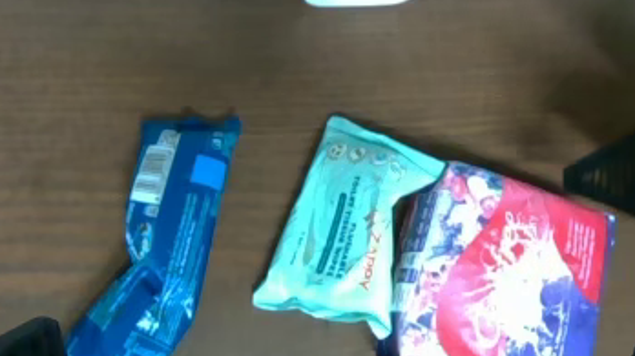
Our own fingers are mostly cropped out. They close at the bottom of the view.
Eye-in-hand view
What advance is still needed to bring the fingertips level with the teal packet at (x=331, y=269)?
a) 90.5 cm b) 9.7 cm c) 42.9 cm d) 20.4 cm
d
Left of the end effector or right of it, where's the blue packet at (x=132, y=327)?
a) right b) left
b
In the approach direction, what's the distance between the fingertips and the blue packet at (x=132, y=327)?
a) 16.3 cm b) 24.0 cm
a
How far do I shift left or right to line up with the teal packet at (x=331, y=269)?
left 0.9 cm
